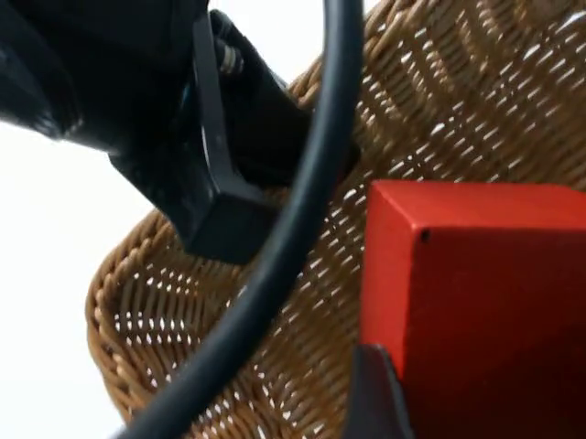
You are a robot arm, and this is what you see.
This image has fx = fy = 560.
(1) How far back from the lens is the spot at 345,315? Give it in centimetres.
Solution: 26.1 centimetres
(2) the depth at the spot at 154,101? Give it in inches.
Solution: 6.4 inches
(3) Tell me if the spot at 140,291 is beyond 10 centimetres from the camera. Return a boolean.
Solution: true
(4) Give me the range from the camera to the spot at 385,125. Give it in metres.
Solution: 0.234 metres
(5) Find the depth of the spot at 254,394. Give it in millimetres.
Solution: 266 millimetres
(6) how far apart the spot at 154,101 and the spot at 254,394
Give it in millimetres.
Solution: 156 millimetres
